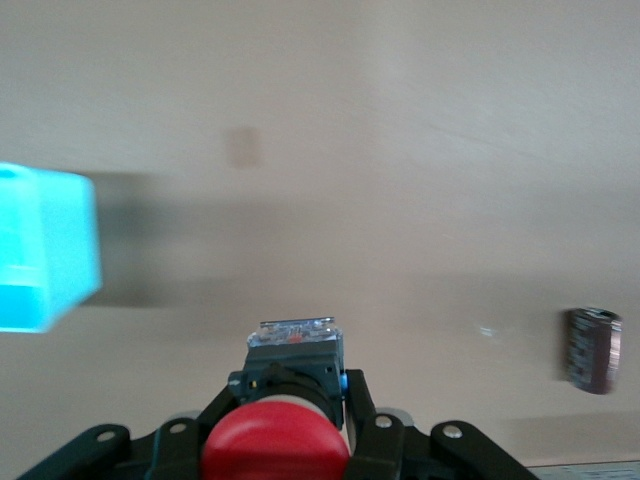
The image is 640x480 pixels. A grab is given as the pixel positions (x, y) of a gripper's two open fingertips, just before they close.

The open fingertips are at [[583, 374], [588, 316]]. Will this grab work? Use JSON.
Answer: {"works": false, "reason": "too_narrow"}

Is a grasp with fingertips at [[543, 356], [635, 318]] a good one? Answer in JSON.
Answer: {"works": true}

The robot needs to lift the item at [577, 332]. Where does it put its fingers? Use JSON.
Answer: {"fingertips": [[544, 338], [627, 354]]}

